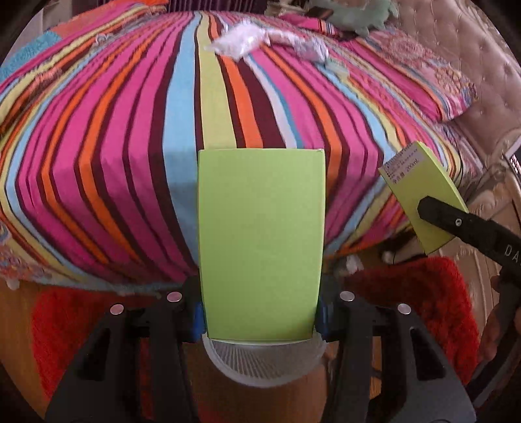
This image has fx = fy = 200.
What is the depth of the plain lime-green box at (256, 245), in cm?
7.3
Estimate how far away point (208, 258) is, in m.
0.070
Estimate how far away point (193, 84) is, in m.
0.199
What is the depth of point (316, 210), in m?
0.068
